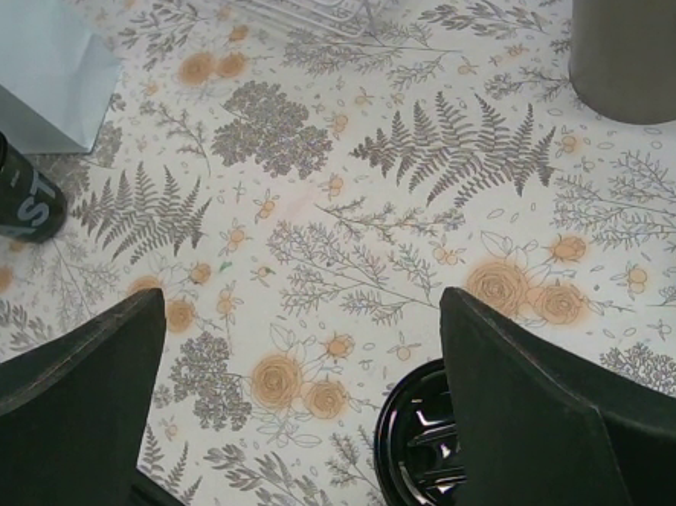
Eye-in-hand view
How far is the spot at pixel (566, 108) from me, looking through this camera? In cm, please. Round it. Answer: 45
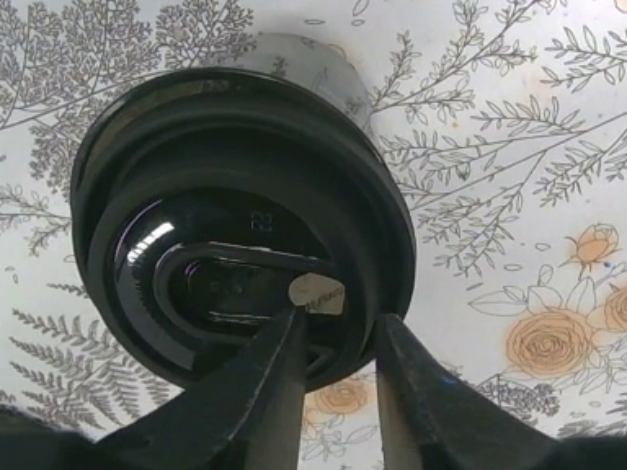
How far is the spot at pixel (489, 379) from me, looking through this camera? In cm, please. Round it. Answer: 31
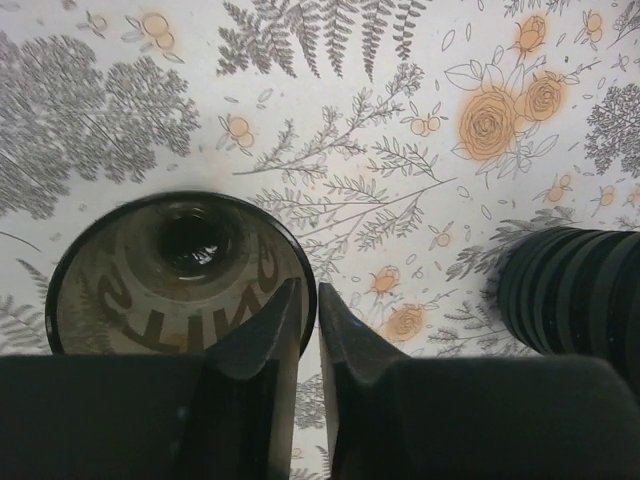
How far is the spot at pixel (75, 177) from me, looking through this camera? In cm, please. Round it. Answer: 20
